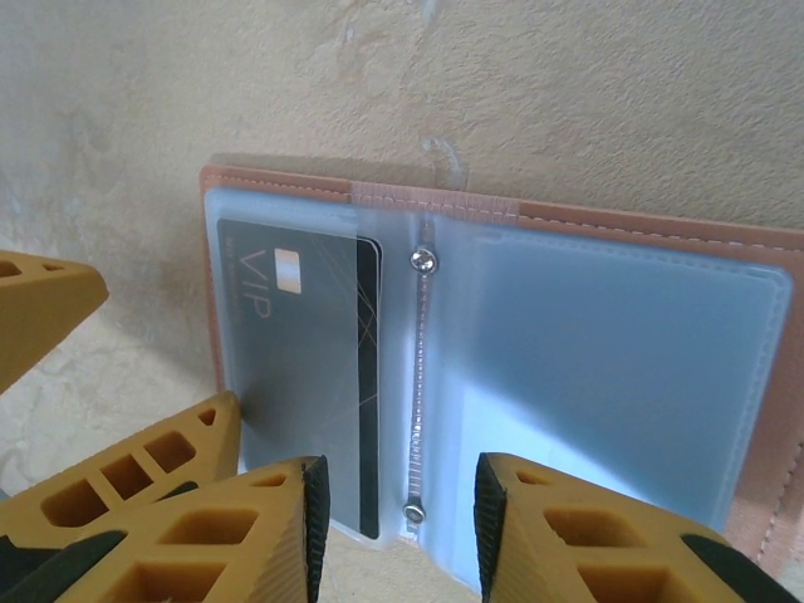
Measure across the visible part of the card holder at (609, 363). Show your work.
Physical size ≈ 14.0 cm
Edges: (222, 363), (746, 445)
Size in the image = √((746 - 222)² + (445 - 363)²) = 530 px
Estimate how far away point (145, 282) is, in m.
0.189
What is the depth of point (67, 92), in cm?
18.6
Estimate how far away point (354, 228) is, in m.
0.121
